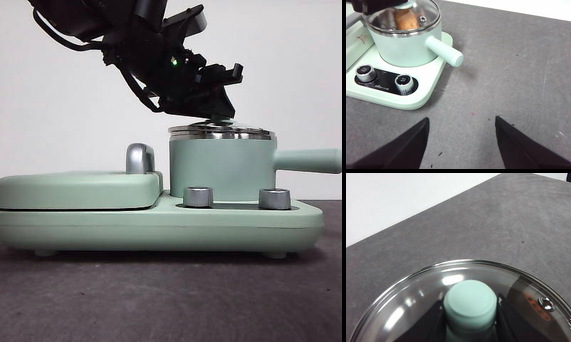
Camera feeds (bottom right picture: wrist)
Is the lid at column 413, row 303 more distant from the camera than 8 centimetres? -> yes
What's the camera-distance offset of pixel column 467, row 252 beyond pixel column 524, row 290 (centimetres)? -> approx. 27.1 centimetres
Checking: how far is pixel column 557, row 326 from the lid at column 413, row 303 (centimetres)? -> approx. 10.8 centimetres
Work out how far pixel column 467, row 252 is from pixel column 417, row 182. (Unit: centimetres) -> approx. 24.2 centimetres
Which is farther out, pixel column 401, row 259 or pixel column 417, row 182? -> pixel column 417, row 182
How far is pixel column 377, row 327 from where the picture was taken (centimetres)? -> approx. 15.1 centimetres
